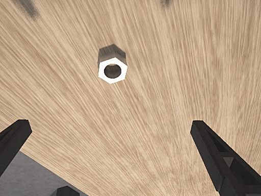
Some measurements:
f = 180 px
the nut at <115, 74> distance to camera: 178 mm
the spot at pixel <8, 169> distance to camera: 1607 mm
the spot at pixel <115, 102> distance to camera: 212 mm
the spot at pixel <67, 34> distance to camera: 153 mm
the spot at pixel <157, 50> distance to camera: 173 mm
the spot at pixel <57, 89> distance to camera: 189 mm
